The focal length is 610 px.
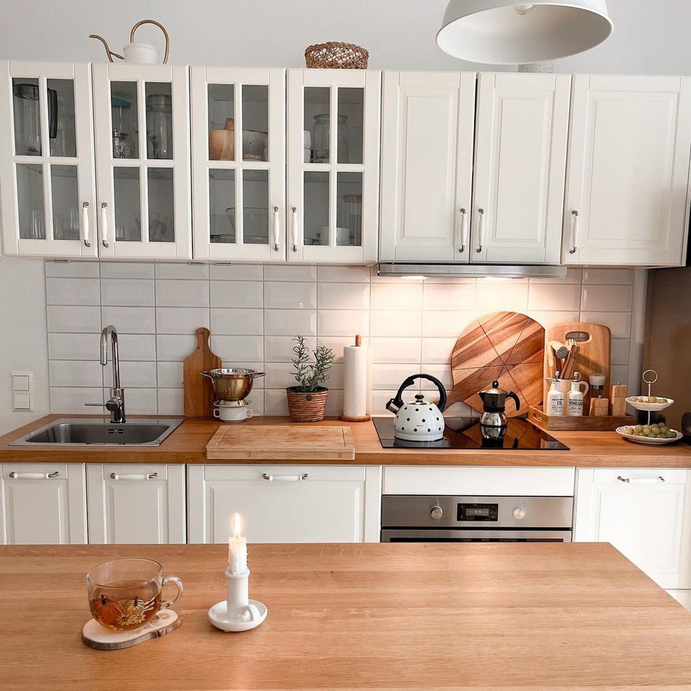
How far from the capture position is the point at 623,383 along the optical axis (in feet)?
9.18

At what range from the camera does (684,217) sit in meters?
2.38

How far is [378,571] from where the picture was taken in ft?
4.02

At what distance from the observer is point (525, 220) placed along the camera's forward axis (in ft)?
7.74

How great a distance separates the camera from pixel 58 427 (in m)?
2.57

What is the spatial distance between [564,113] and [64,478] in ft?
7.51

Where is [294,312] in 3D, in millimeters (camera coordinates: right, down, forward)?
(-228, -148, 2732)

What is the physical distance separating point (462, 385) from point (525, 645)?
1831mm

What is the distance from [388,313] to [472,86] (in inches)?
38.9

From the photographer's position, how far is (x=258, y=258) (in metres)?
2.36

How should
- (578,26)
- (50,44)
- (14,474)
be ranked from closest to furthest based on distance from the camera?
1. (578,26)
2. (14,474)
3. (50,44)

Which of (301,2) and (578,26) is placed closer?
(578,26)

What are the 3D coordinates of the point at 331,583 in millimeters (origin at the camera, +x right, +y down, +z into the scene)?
(-26, 457, 1170)

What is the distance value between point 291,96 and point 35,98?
0.95 meters

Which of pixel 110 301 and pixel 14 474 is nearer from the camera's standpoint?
pixel 14 474

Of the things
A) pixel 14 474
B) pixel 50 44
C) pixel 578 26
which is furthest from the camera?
pixel 50 44

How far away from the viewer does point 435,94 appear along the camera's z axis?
230cm

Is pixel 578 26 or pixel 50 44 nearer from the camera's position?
pixel 578 26

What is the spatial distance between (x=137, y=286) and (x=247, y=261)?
2.06 feet

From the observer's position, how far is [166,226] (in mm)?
2334

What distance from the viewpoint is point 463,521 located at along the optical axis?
221cm

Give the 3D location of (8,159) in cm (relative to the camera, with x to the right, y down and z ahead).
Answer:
(-126, -69, 227)

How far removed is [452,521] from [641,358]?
127 cm
